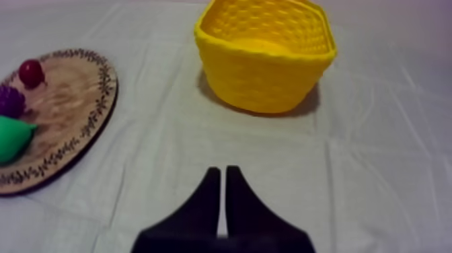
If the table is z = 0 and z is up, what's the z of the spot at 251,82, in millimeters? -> Around 60 millimetres.
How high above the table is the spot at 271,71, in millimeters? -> Around 83 millimetres.
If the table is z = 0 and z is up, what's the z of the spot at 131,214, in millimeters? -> Around 0 millimetres.
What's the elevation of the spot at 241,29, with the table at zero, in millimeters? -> Around 27 millimetres.
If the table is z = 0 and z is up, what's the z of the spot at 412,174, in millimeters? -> Around 0 millimetres.
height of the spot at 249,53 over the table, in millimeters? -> Around 103 millimetres.
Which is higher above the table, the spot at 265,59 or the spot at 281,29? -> The spot at 265,59.
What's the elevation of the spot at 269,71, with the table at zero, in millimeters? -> Around 82 millimetres.
